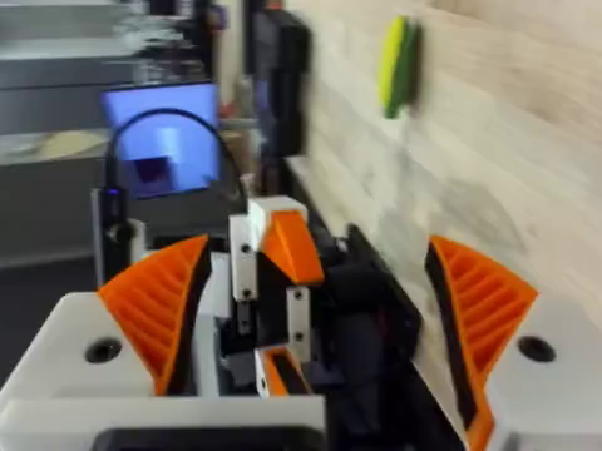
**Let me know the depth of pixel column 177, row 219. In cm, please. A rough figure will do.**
374

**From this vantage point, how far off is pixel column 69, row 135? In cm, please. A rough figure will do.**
323

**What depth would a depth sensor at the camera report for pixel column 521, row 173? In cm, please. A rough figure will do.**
32

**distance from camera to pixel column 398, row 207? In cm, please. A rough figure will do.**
51

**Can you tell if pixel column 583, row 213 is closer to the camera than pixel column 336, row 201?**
yes

